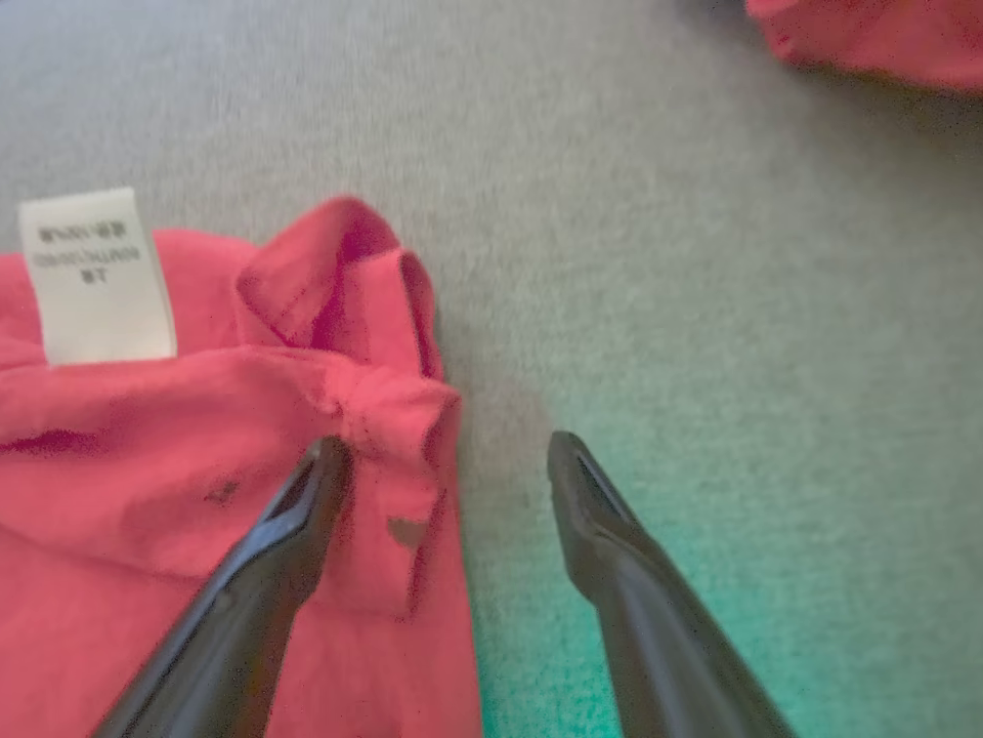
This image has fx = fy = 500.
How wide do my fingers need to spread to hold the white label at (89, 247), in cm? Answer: 2.6cm.
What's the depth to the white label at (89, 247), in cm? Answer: 9.8cm.
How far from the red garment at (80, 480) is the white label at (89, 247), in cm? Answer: 4.8cm.
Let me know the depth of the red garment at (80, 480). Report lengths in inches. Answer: 4.1in.
